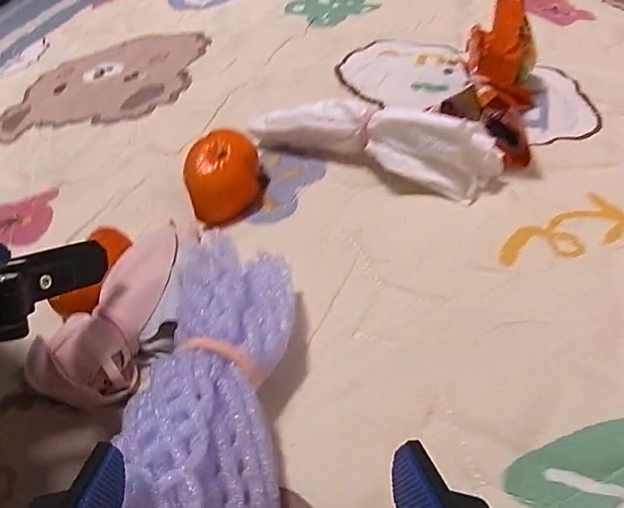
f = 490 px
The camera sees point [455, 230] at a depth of 24 cm.
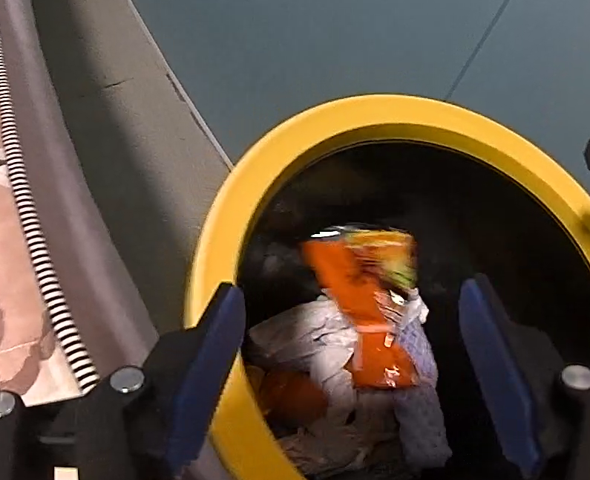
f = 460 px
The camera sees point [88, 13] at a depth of 101 cm.
